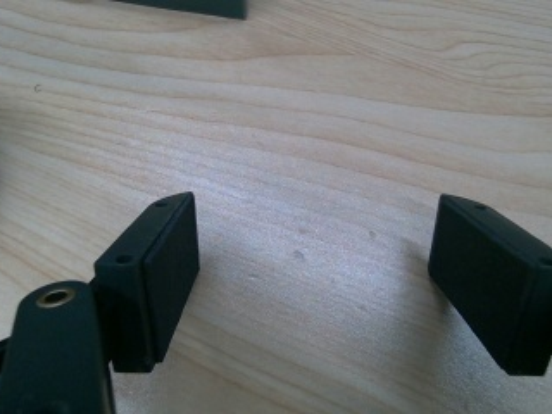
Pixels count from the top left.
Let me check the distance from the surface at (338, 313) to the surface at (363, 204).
around 35 millimeters
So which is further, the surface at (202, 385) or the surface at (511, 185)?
the surface at (511, 185)
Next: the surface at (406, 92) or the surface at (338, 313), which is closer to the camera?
the surface at (338, 313)
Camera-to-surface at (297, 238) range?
around 110 millimeters
